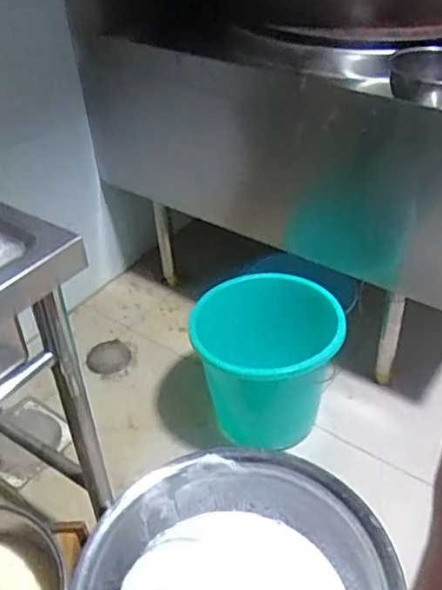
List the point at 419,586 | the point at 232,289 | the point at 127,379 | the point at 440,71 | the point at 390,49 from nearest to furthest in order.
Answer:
the point at 419,586
the point at 440,71
the point at 390,49
the point at 232,289
the point at 127,379

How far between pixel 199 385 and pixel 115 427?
0.783 ft

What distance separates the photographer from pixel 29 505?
1.441 metres

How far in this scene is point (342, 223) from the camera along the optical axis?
4.389 ft

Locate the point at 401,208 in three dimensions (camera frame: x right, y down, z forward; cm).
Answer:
(39.7, -19.1, 134.8)

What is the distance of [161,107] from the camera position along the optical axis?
1.518 meters

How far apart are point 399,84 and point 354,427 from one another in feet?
2.785

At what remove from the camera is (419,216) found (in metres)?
1.374

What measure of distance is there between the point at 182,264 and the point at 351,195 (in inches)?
36.98

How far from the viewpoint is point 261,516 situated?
1.347 m

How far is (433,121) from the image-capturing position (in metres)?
1.193

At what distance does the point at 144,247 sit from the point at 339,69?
3.105ft

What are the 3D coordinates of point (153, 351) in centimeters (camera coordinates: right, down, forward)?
(-19.4, 16.1, 179.4)

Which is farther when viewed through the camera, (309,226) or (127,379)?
(127,379)

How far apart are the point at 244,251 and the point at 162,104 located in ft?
2.482

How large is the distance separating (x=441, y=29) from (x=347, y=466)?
1.006 m

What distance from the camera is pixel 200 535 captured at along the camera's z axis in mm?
1297

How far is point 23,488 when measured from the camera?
1.458 meters

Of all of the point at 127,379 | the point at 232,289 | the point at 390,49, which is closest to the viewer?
the point at 390,49

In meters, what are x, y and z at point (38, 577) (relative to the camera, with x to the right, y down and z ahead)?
(-0.203, 0.315, 0.715)

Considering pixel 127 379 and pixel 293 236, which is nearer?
pixel 293 236

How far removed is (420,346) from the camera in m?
1.550
